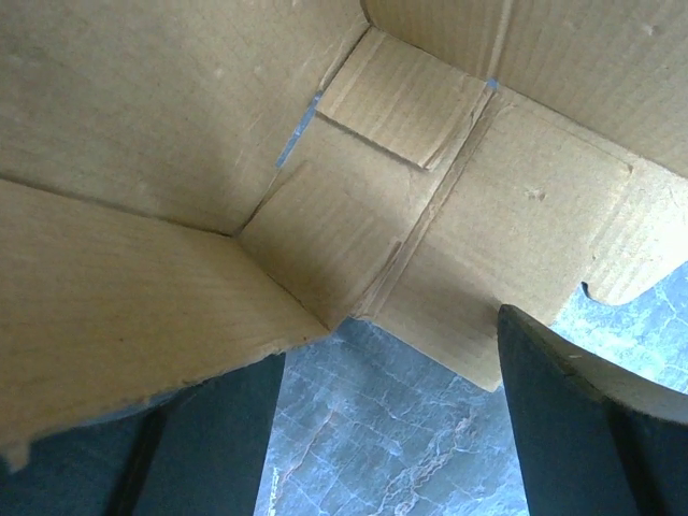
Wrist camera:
Question: Is the box near (532,144)'s pixel x-coordinate less than half the image width?
Answer: No.

Question: Which side of centre would the box near (532,144) appear on in a copy of this photo wrongly mirrored left-to-right twice, left or right?
Answer: Right.

